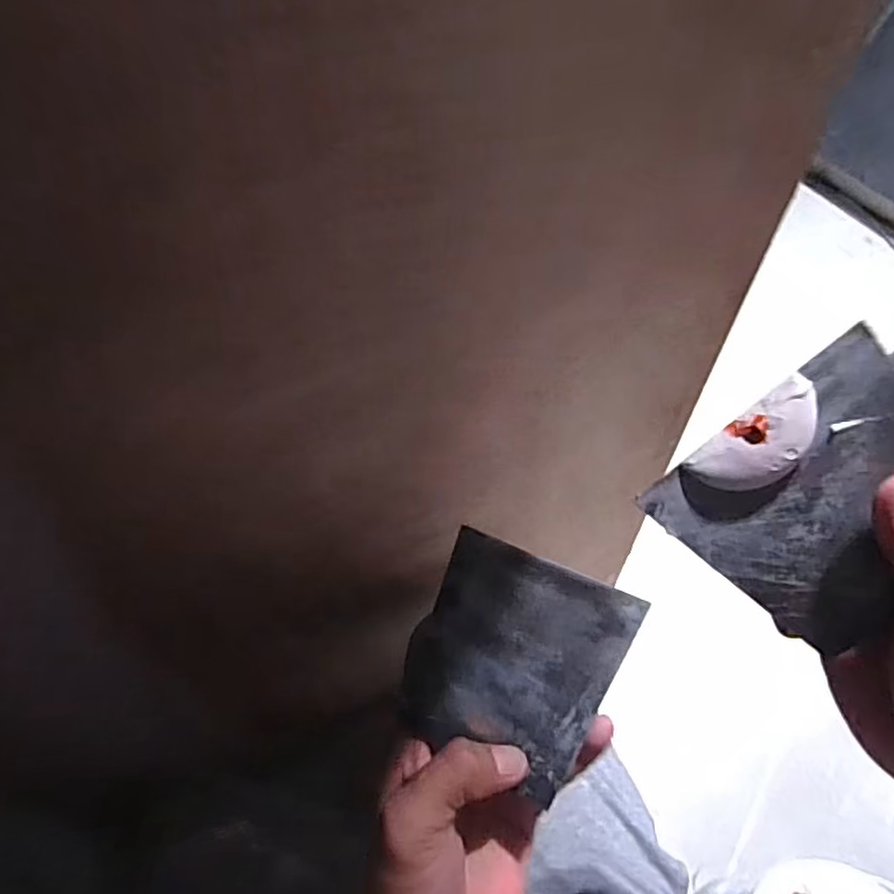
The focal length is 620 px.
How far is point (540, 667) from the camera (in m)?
0.29
